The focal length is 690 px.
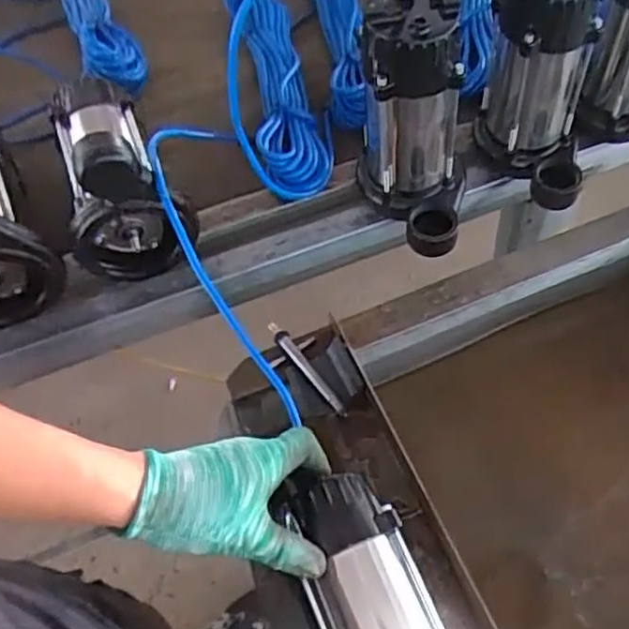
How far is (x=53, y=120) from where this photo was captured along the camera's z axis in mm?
810

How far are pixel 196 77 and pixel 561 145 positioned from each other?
19.95 inches

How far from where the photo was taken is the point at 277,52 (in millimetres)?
913

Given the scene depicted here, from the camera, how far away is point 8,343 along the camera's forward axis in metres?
0.781

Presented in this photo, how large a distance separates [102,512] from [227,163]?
484 mm

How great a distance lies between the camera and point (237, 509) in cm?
47.3

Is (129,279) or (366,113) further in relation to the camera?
(366,113)

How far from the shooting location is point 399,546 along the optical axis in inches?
20.17

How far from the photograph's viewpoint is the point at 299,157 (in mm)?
804

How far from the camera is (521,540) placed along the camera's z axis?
2.319ft

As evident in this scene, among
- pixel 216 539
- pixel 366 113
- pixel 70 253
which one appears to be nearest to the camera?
pixel 216 539

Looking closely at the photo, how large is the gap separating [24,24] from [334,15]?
0.426 meters

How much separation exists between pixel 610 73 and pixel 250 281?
19.13 inches

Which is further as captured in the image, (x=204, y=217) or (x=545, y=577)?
(x=204, y=217)

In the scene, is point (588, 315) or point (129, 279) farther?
point (588, 315)

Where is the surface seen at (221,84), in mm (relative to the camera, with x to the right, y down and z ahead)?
(-117, -302, 934)

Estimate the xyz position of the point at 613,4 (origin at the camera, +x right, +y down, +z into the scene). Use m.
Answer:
(0.309, -0.321, 0.671)

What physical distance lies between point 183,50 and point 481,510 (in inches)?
29.89

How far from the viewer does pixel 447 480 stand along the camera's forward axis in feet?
2.366

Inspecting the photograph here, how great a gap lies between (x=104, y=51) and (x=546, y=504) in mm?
784

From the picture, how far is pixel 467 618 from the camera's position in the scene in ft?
1.821

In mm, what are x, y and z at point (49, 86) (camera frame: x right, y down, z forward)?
(-320, -281, 906)

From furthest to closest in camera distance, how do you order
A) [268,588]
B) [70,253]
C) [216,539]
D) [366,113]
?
[366,113]
[70,253]
[268,588]
[216,539]
